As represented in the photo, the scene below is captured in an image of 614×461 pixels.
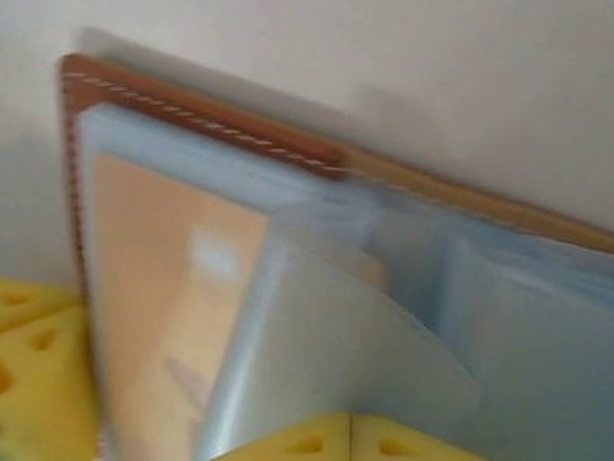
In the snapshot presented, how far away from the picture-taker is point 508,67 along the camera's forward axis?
0.241 ft

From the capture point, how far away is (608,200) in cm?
7.3

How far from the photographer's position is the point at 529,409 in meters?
0.082

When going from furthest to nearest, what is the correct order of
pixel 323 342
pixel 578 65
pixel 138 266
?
1. pixel 138 266
2. pixel 323 342
3. pixel 578 65

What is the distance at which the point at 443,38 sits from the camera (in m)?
0.077

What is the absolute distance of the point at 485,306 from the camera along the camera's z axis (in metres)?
0.081

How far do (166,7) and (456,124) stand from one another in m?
0.051

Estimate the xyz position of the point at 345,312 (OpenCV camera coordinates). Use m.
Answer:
(0.006, 0.012, 0.089)

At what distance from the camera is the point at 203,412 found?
116mm

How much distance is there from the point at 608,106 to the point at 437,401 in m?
0.046

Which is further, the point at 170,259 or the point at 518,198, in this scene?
the point at 170,259

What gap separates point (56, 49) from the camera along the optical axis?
0.118 metres

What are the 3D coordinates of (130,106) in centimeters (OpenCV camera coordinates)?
(-3.0, -2.1, 10.9)

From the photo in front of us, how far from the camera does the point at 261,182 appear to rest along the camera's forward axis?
0.094m

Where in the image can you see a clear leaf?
(333, 331)

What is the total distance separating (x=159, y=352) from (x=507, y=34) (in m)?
0.082

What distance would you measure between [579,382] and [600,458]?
0.44 inches

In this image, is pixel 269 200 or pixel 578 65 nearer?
pixel 578 65
